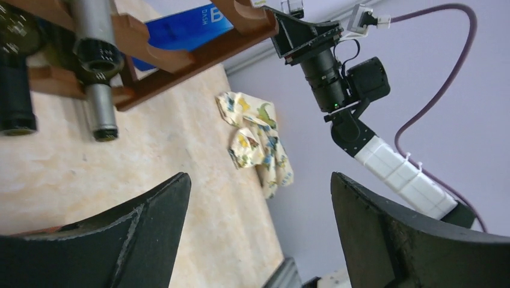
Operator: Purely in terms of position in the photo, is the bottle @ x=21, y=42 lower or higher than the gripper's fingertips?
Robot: Higher.
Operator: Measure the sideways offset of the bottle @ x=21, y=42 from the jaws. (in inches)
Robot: 8.8 in to the left.
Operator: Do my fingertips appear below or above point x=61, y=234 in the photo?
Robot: Above.
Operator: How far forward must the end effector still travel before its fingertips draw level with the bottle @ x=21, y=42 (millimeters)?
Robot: 148 mm.
